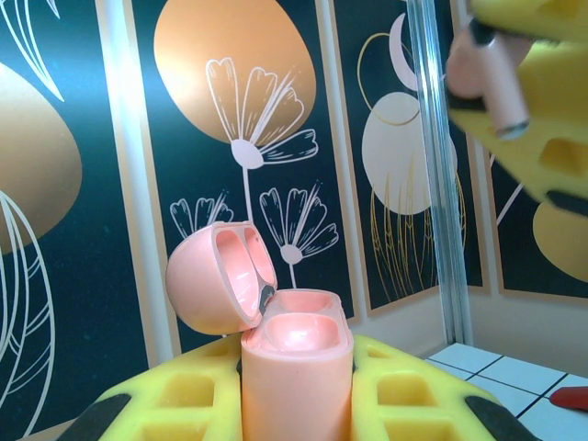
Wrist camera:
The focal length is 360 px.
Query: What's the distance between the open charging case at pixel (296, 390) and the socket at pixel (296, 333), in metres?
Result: Looks like 0.013 metres.
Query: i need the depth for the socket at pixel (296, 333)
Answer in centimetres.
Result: 7.3 centimetres or so.
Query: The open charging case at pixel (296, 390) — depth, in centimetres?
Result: 6.1 centimetres, roughly.
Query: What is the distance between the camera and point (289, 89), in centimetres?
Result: 59.4 centimetres from the camera.
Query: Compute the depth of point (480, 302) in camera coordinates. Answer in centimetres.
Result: I'd estimate 75.3 centimetres.
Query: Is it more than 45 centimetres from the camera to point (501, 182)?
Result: Yes.
